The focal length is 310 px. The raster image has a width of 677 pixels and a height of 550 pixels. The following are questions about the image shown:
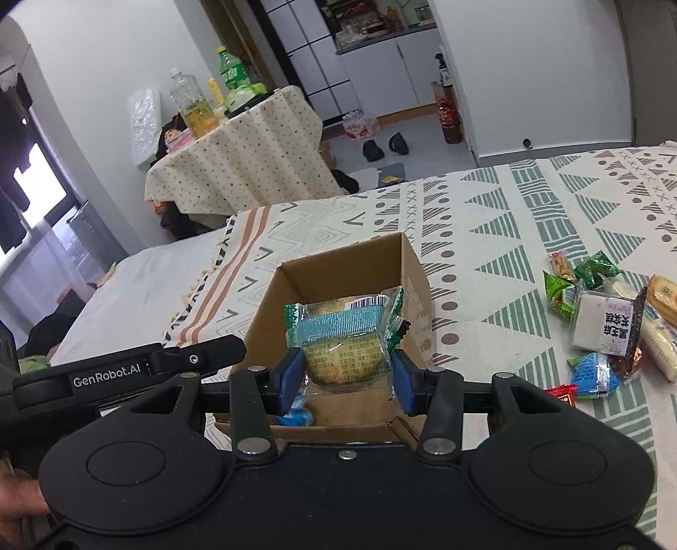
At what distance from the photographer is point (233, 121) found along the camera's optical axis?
0.714 m

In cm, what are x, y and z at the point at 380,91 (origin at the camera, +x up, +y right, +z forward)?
(157.4, 27.8, 231.4)

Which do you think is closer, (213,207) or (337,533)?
(337,533)

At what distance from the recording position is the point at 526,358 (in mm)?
259

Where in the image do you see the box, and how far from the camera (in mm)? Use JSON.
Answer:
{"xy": [339, 260], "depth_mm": 344}

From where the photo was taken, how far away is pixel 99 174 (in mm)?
1144

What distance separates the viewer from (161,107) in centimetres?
138.6

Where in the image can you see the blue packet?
(296, 417)

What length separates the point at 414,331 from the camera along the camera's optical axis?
0.753 ft

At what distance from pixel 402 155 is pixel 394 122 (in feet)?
2.623

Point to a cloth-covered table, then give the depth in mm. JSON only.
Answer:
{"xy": [237, 169], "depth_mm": 798}

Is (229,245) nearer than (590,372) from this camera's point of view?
No

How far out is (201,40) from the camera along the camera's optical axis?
1.215m

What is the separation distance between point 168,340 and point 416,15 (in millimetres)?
3030

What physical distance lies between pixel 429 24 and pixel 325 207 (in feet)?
7.663

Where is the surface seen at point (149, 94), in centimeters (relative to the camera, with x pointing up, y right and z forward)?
(104.1, -111.7, 129.4)

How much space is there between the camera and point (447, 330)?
12.55 inches

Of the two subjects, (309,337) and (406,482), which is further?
(309,337)

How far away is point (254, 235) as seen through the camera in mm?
702

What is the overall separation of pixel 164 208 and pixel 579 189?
1.721m

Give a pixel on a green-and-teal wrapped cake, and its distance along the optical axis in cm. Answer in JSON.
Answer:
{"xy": [345, 339], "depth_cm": 13.5}
